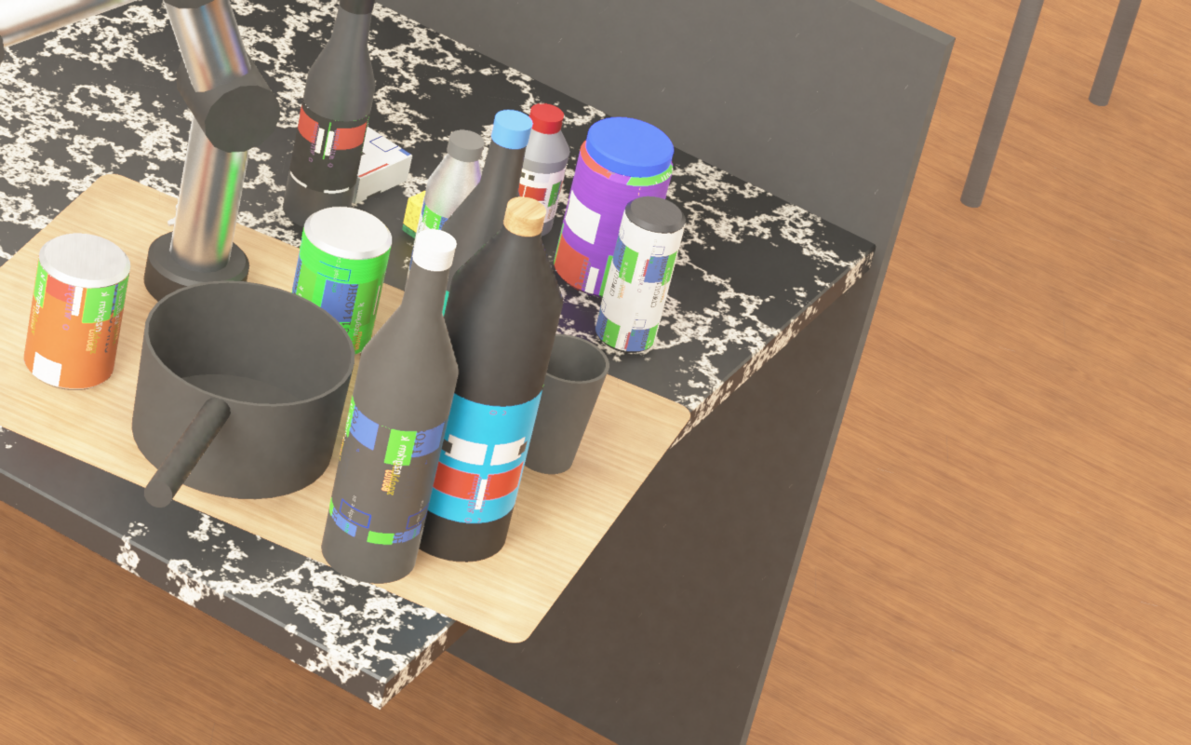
<question>distance from camera to the bottle located at (395, 428)?
(A) 3.02 metres
(B) 5.16 metres</question>
<answer>(A)</answer>
<question>At what distance from the camera does the cup located at (566, 403) appear?
(A) 3.22 metres
(B) 2.18 metres</question>
<answer>(A)</answer>
<question>For this image, determine the depth of the pot located at (245, 365).
(A) 21.76 metres
(B) 3.29 metres
(C) 6.17 metres
(D) 11.59 metres</question>
<answer>(B)</answer>
